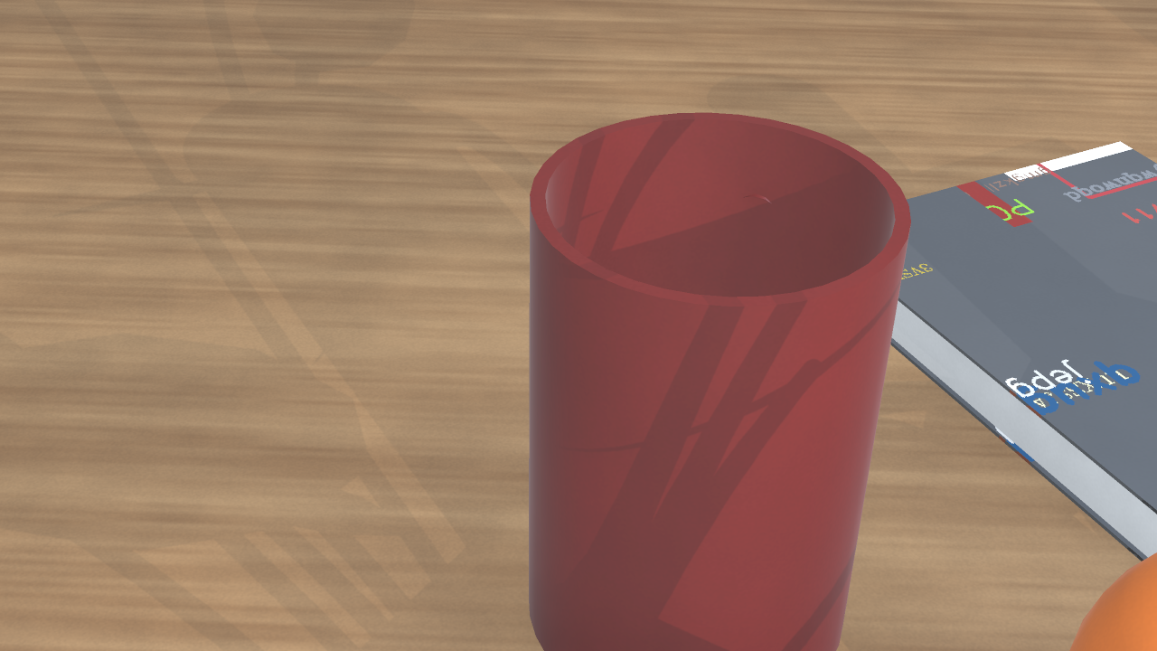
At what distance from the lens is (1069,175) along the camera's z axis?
0.49m

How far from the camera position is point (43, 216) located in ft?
1.62

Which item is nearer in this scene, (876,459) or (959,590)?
(959,590)

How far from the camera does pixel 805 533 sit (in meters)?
0.30

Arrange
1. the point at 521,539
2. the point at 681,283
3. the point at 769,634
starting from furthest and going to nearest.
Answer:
the point at 521,539, the point at 681,283, the point at 769,634

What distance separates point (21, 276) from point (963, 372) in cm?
27.9

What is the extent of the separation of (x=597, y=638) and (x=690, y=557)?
0.04 metres

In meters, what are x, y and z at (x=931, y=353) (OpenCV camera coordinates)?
(0.099, 0.008, 0.430)

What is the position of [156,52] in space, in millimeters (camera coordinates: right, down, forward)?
(-163, -106, 594)

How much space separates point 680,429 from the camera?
0.28 metres

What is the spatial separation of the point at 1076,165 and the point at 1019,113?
0.07 metres

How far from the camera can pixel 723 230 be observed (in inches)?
13.34

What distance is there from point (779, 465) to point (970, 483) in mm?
124

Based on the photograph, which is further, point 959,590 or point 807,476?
point 959,590

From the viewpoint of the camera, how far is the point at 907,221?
11.46 inches

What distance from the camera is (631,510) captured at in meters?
0.30

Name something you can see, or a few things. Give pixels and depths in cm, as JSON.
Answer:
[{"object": "mug", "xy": [704, 397], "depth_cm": 27.8}]

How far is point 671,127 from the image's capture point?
324 mm
